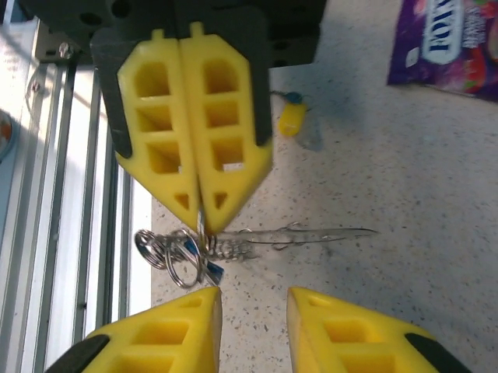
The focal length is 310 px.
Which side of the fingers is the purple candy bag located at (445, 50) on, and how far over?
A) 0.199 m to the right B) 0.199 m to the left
A)
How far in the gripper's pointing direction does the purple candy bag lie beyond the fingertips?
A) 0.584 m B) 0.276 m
B)
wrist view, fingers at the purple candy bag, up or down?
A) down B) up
B)
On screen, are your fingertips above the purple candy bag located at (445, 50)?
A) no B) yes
A)
